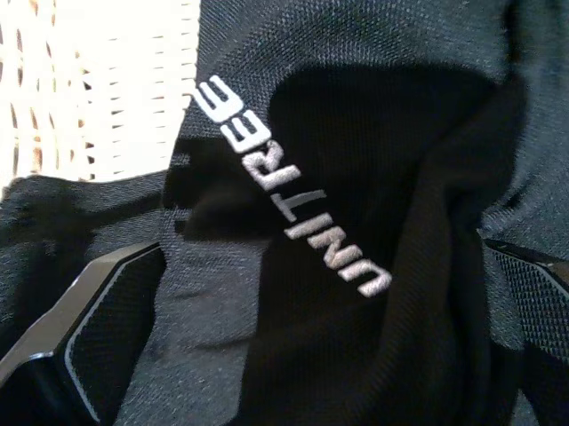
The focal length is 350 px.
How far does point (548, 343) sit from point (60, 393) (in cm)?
9.9

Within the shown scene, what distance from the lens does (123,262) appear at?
0.085m

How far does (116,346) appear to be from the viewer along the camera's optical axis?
78 millimetres

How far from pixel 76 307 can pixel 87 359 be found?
11 mm

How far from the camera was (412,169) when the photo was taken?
9.1 centimetres

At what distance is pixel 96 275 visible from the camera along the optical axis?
8.0 cm

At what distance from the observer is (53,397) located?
6.2cm

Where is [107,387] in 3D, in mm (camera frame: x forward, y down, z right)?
(75, 37, -38)

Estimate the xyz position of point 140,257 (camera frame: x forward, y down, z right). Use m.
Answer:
(0.089, 0.010, -0.037)

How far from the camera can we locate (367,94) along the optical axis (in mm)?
94

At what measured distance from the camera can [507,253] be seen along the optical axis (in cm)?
8.6

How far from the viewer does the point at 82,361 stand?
0.067 metres

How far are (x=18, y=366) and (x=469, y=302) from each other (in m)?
0.092

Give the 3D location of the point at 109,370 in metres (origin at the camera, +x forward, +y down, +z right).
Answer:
(0.076, 0.033, -0.038)

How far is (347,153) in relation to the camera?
0.307 feet

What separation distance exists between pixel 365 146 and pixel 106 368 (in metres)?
0.081

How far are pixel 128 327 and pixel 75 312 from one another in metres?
0.017
